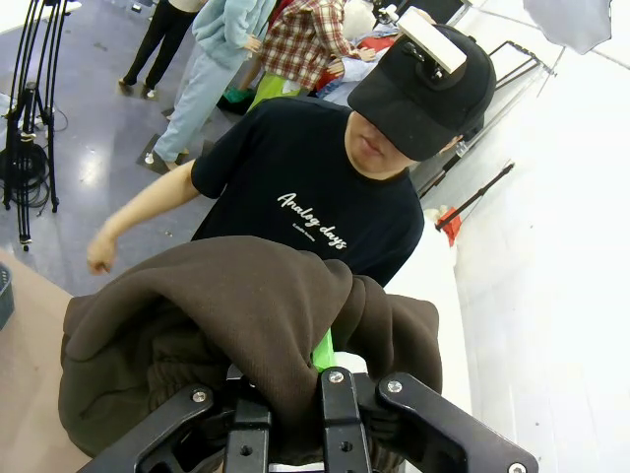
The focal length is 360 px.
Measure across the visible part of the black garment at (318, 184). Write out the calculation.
Physical size ≈ 44.4 cm
Edges: (203, 156), (420, 210)
Apparent size = sqrt((420 - 203)^2 + (210 - 156)^2) = 224 px
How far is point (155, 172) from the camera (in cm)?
218.1
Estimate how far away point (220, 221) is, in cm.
69.6
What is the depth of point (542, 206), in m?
1.860
